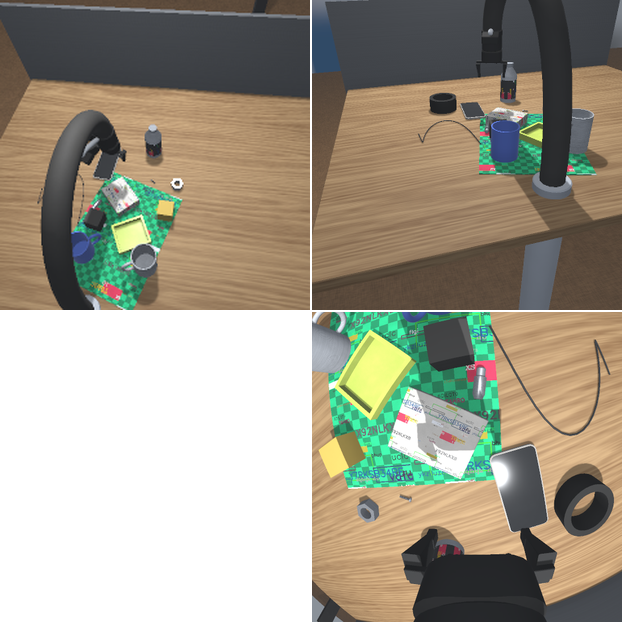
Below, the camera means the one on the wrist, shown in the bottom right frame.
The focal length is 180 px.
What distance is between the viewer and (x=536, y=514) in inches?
11.63

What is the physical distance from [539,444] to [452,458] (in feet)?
0.443

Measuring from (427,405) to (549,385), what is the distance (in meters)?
0.179

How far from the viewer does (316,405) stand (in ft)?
0.866

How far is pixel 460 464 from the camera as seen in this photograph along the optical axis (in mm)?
248

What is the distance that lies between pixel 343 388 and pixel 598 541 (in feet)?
1.964

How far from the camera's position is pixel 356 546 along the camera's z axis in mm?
368

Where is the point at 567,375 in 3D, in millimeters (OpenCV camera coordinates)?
(152, -142, 229)

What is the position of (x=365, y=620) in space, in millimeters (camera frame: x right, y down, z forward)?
(-488, 708, 555)

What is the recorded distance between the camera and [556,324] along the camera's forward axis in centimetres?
20.2

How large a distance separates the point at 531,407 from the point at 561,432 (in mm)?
62

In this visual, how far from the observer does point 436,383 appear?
0.246 meters

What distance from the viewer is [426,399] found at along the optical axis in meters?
0.222

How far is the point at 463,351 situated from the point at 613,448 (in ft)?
0.978

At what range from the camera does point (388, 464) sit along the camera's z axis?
0.953 ft

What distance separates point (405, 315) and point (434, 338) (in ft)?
0.170

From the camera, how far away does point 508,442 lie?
27.0 cm

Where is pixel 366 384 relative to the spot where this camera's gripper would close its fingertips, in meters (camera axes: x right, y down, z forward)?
(-0.174, -0.193, 0.087)

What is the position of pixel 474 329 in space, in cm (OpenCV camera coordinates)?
(0.8, -20.0, 21.6)
